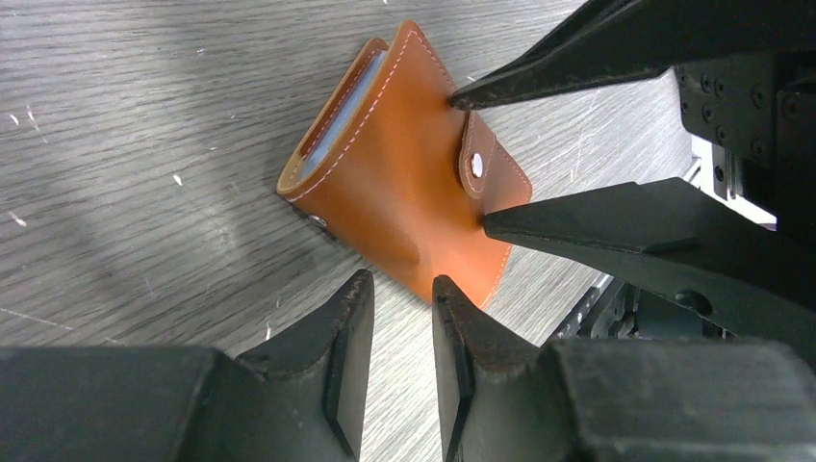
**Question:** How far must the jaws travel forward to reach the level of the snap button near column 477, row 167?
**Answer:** Around 3.9 centimetres.

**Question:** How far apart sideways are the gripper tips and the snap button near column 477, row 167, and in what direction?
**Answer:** Right: 2.9 centimetres.

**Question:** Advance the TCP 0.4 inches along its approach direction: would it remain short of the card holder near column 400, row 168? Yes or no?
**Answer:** Yes.

